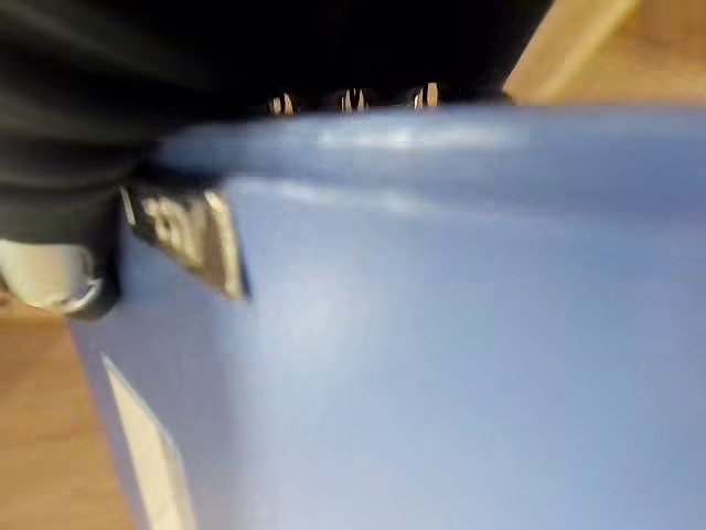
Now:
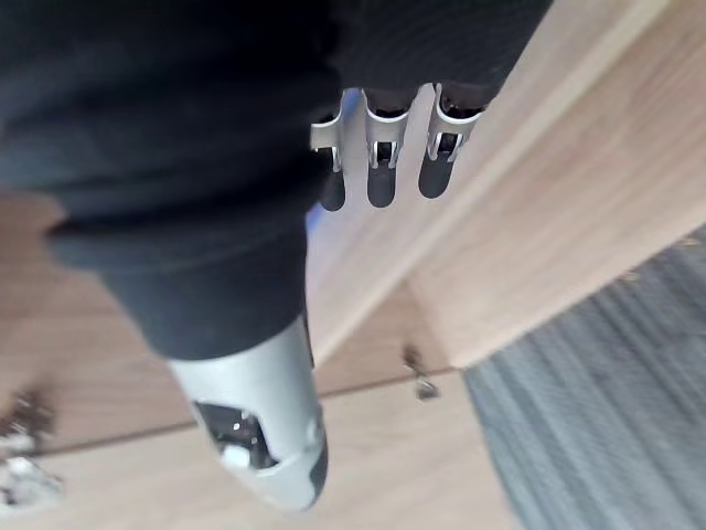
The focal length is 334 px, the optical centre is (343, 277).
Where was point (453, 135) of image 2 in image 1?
moved
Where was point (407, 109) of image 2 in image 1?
moved
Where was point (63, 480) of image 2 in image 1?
out of view
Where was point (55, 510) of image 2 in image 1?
out of view
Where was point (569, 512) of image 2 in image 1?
out of view
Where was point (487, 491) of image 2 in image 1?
out of view
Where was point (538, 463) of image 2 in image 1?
out of view
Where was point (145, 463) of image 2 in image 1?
out of view
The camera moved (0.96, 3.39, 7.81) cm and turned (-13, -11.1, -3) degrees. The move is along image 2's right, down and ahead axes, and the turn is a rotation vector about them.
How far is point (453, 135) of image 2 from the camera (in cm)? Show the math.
Same point in image 1: it moved, so can't triangulate
Depth by eye ≈ 13.2 cm
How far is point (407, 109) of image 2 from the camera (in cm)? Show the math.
Same point in image 1: it moved, so can't triangulate
Depth by eye ≈ 13.2 cm
